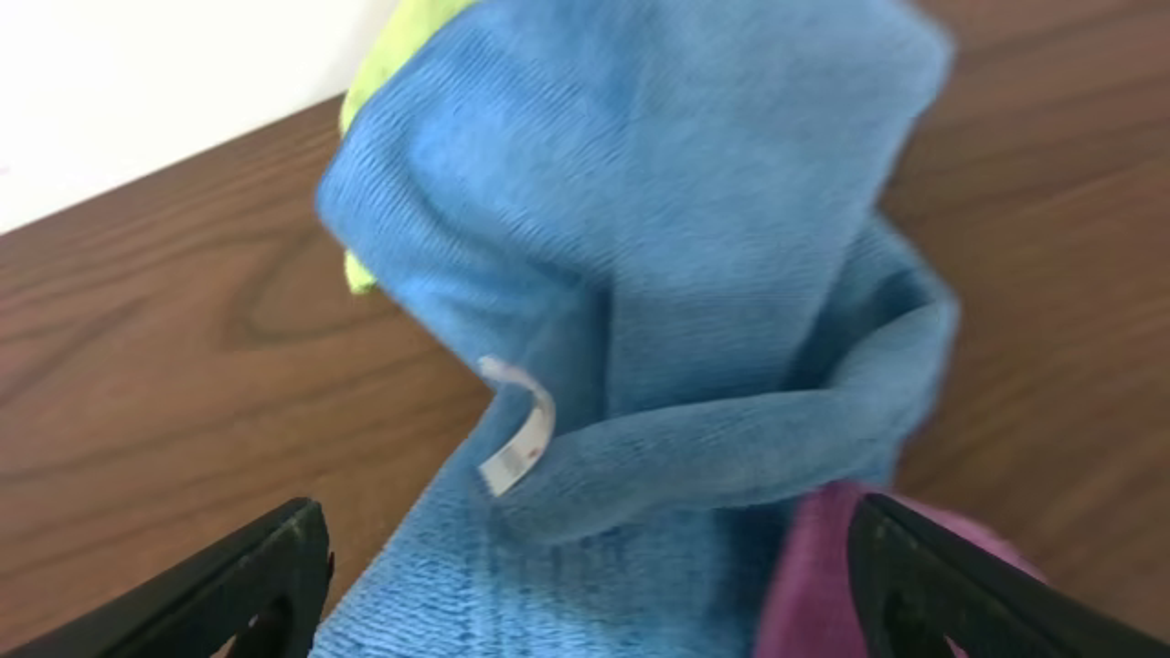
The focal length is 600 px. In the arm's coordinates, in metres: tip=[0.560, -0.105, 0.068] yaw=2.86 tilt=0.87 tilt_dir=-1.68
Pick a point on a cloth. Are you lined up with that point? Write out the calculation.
Cloth: pixel (595, 117)
Going straight down, the gripper lands at: (615, 558)
Gap right in the picture: about -0.002 m
Gap up in the picture: about 0.111 m
Picture right, in the arm's axes = (cos(yaw), sin(yaw)) = (cos(2.86), sin(2.86)) = (-0.961, 0.278)
Picture up, in the arm's axes = (-sin(yaw), cos(yaw)) = (-0.278, -0.961)
Move = gap right * picture right + gap up * picture up = -0.002 * (-0.961, 0.278) + 0.111 * (-0.278, -0.961) = (-0.029, -0.107) m
Goal = tip + move = (0.560, -0.105) + (-0.029, -0.107) = (0.531, -0.212) m
Length of the move = sqrt((-0.029)^2 + (-0.107)^2) = 0.111 m
Lined up (within 0.02 m)? 0.111 >= 0.02, so no
